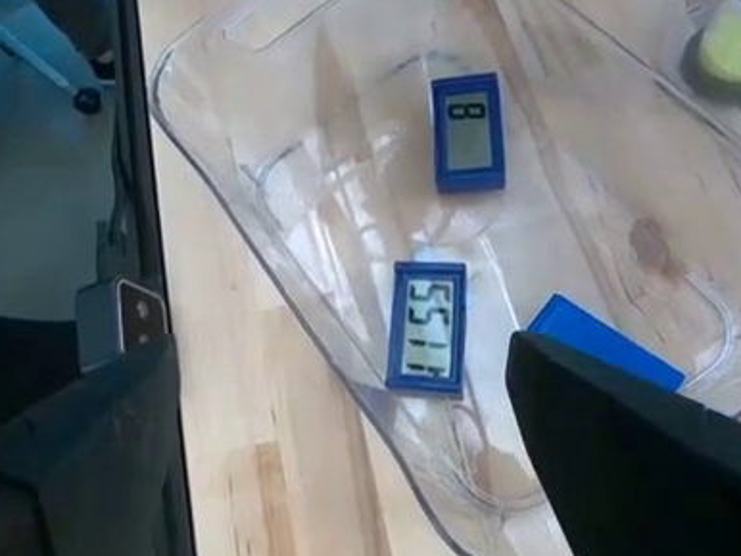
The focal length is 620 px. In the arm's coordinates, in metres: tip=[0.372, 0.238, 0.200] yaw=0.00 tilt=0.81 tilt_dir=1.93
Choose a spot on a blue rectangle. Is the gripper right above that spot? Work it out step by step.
Blue rectangle: pixel (406, 382)
Going straight down, the gripper lands at: (472, 446)
Gap right in the picture ≈ -0.025 m
Gap up in the picture ≈ 0.027 m
Picture right, in the arm's axes = (cos(yaw), sin(yaw)) = (cos(0.00), sin(0.00)) = (1.000, 0.000)
Picture up, in the arm's axes = (-sin(yaw), cos(yaw)) = (0.000, 1.000)
Move = gap right * picture right + gap up * picture up = -0.025 * (1.000, 0.000) + 0.027 * (0.000, 1.000) = (-0.025, 0.027) m
Target = tip + move = (0.372, 0.238) + (-0.025, 0.027) = (0.347, 0.265) m
Length of the move = sqrt((-0.025)^2 + 0.027^2) = 0.037 m
Lined up (within 0.02 m)? 0.037 >= 0.02, so no
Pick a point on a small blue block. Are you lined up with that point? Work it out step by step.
Small blue block: pixel (563, 323)
Going straight down, the gripper lands at: (472, 446)
Gap right in the picture ≈ 0.046 m
Gap up in the picture ≈ 0.049 m
Picture right, in the arm's axes = (cos(yaw), sin(yaw)) = (cos(0.00), sin(0.00)) = (1.000, 0.000)
Picture up, in the arm's axes = (-sin(yaw), cos(yaw)) = (0.000, 1.000)
Move = gap right * picture right + gap up * picture up = 0.046 * (1.000, 0.000) + 0.049 * (0.000, 1.000) = (0.046, 0.049) m
Target = tip + move = (0.372, 0.238) + (0.046, 0.049) = (0.418, 0.287) m
Length of the move = sqrt(0.046^2 + 0.049^2) = 0.067 m
Lined up (within 0.02 m)? 0.067 >= 0.02, so no
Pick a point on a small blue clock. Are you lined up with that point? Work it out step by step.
Small blue clock: pixel (469, 146)
Going straight down, the gripper lands at: (472, 446)
Gap right in the picture ≈ 0.015 m
Gap up in the picture ≈ 0.146 m
Picture right, in the arm's axes = (cos(yaw), sin(yaw)) = (cos(0.00), sin(0.00)) = (1.000, 0.000)
Picture up, in the arm's axes = (-sin(yaw), cos(yaw)) = (0.000, 1.000)
Move = gap right * picture right + gap up * picture up = 0.015 * (1.000, 0.000) + 0.146 * (0.000, 1.000) = (0.015, 0.146) m
Target = tip + move = (0.372, 0.238) + (0.015, 0.146) = (0.387, 0.384) m
Length of the move = sqrt(0.015^2 + 0.146^2) = 0.147 m
Lined up (within 0.02 m)? 0.147 >= 0.02, so no
